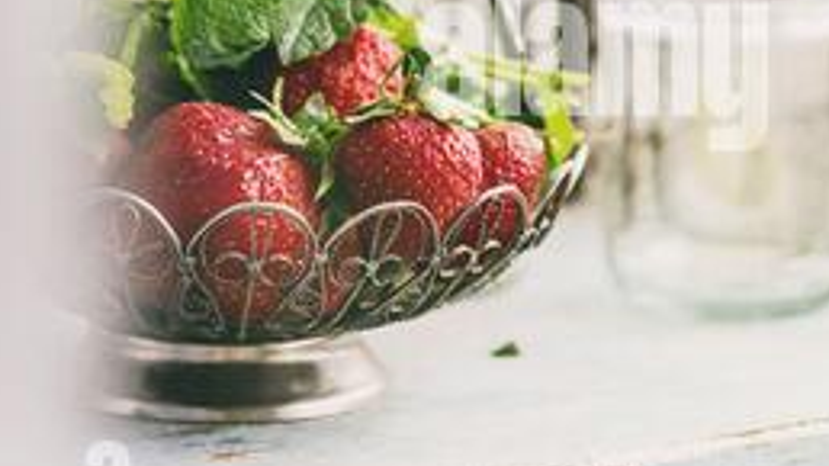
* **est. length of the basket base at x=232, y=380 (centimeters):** 6.4
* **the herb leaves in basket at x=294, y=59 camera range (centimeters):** 92.2
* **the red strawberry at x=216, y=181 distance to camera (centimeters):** 89.9
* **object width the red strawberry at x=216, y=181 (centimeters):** 4.4
